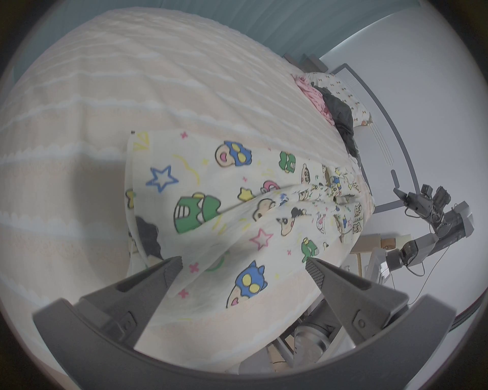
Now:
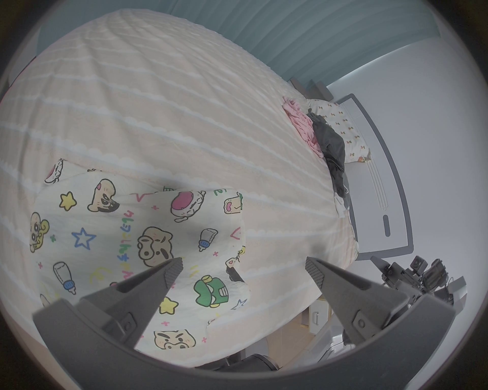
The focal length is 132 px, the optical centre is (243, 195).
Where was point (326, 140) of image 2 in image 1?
[337, 109]
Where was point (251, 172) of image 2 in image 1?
[306, 137]
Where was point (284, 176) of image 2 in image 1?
[320, 140]
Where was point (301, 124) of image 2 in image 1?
[314, 97]
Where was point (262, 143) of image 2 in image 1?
[301, 116]
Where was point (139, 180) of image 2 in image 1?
[257, 143]
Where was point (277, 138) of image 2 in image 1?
[306, 111]
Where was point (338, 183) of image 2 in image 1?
[350, 145]
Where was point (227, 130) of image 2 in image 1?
[281, 106]
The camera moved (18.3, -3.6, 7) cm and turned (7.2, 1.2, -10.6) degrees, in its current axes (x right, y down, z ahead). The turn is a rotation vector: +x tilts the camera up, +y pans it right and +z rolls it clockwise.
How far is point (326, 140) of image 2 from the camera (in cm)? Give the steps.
Same point in image 1: (337, 109)
Lens distortion: too large to triangulate
Depth: about 56.5 cm
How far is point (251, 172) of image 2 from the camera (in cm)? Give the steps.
Same point in image 1: (306, 137)
Lens distortion: too large to triangulate
Depth: about 29.8 cm
